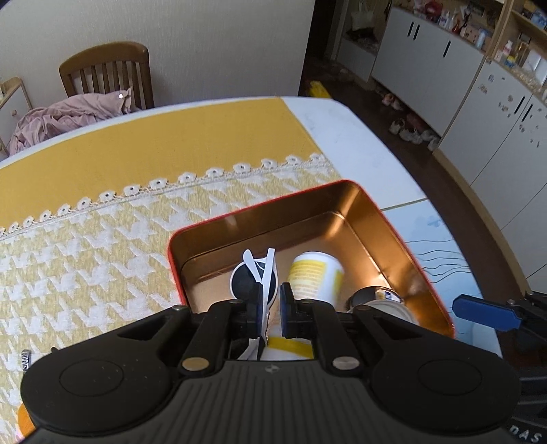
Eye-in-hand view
Depth ordering question: the spot at (231, 269) in front of the spot at (162, 141) relative to the camera? Answer yes or no. -> yes
Depth ordering question: the spot at (433, 240) in front of the spot at (421, 367) relative to the camera? Answer yes or no. -> no
Depth ordering question: the spot at (382, 98) in front of the spot at (193, 324) relative to the camera? Answer yes or no. -> no
I need to know if the spot at (320, 284) is closer than 90 mm to the camera. Answer yes or no. -> no
How far is it from the spot at (421, 367) over to the spot at (382, 98) (millimetres)? Tell me briefly. -> Straight-line distance, the spot at (421, 367) to the spot at (382, 98): 2629 mm.
